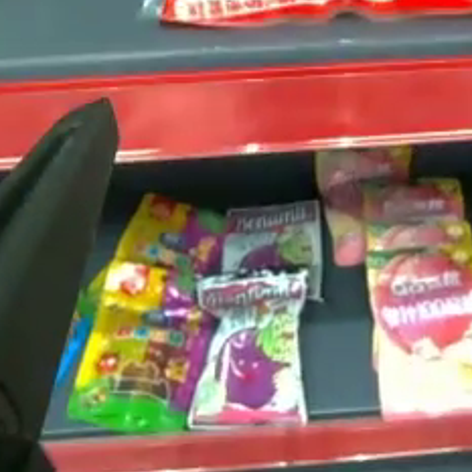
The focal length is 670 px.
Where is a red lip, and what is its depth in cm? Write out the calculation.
Pixel: (286, 102)
Endpoints: (263, 69), (268, 149)
Span in pixels = √((268 - 263)² + (149 - 69)²) = 80 px
Actual span ≈ 3.7 cm
Distance from the camera = focal length × actual span / span in pixels = 670 × 3.7 / 80 = 31.0 cm
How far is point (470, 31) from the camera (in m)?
0.308
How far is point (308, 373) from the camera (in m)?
0.622
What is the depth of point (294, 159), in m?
0.784
